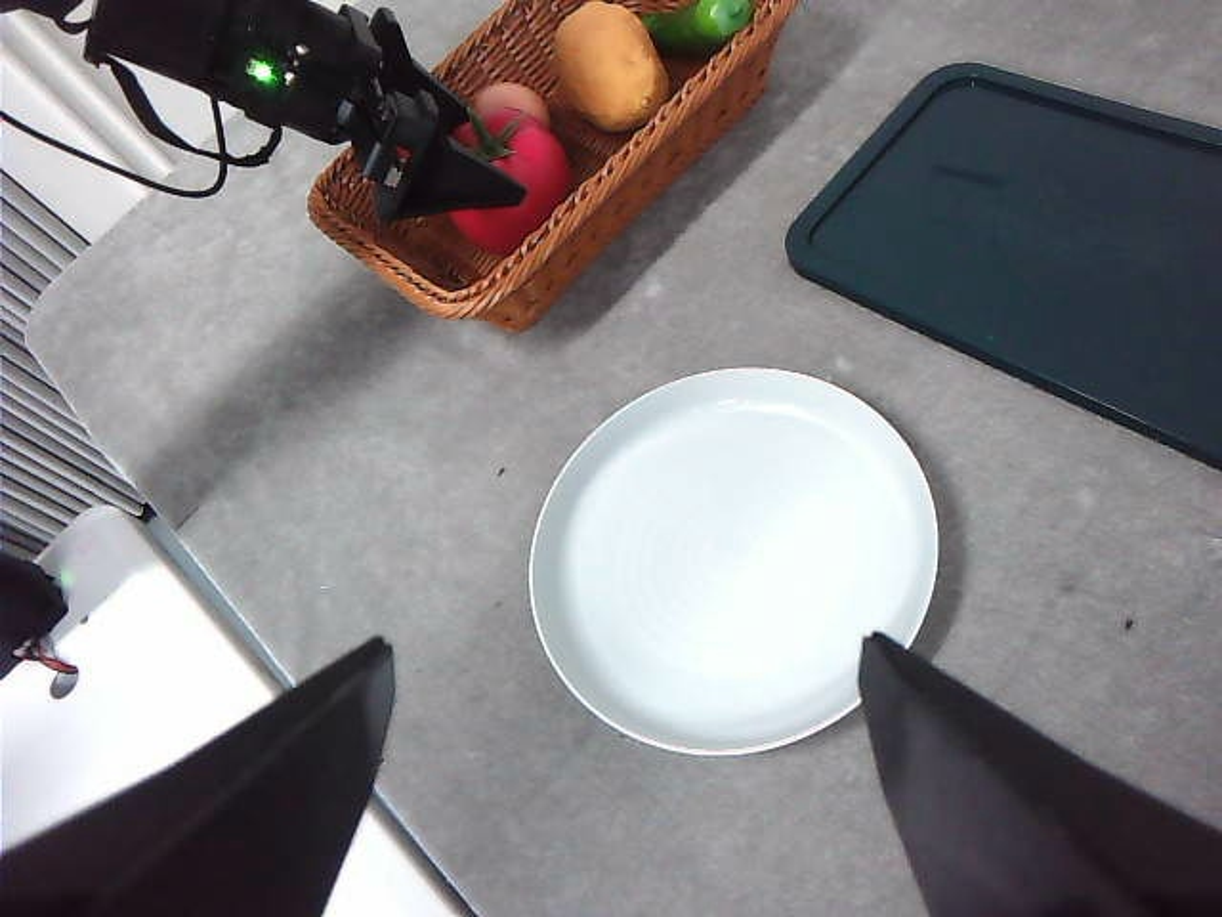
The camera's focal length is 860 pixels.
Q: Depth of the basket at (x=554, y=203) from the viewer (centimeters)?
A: 49.1 cm
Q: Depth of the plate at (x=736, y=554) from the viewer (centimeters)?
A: 39.5 cm
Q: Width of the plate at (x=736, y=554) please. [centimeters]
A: 18.2 cm
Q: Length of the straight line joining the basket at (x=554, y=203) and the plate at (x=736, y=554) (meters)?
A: 0.231 m
